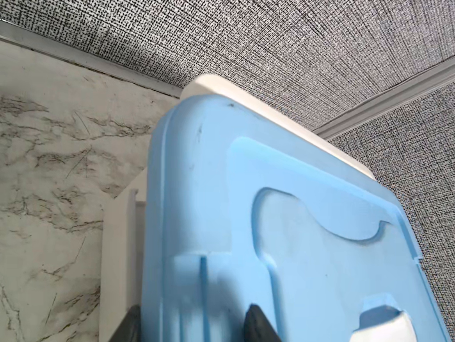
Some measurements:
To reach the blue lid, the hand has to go right.
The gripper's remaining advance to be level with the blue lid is 2 inches.
